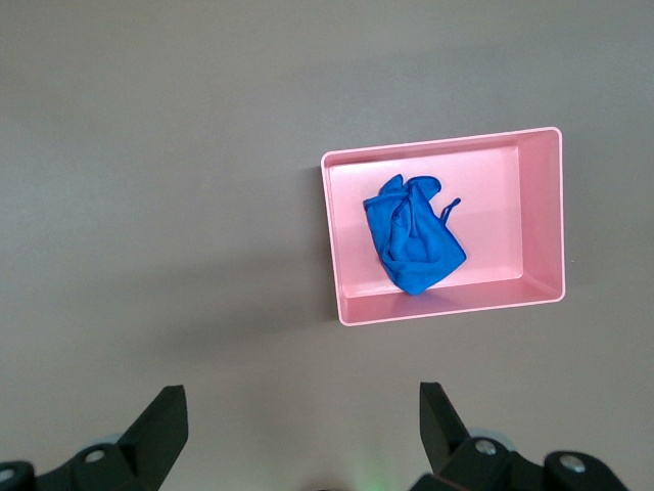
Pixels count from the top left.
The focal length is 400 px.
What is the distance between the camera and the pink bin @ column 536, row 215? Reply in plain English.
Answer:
Looking through the camera, the pink bin @ column 536, row 215 is about 595mm away.
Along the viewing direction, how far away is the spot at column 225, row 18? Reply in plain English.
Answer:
The camera depth at the spot at column 225, row 18 is 581mm.
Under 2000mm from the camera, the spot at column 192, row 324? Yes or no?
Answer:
Yes
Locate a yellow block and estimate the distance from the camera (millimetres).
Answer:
There isn't a yellow block in this view.
